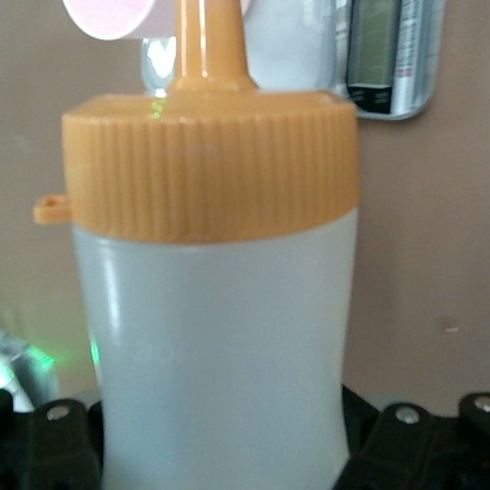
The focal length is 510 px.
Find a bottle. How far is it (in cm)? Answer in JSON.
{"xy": [210, 200], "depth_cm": 7.7}
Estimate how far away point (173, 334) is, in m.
0.083
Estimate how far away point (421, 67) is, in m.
0.270
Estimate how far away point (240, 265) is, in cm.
8.1
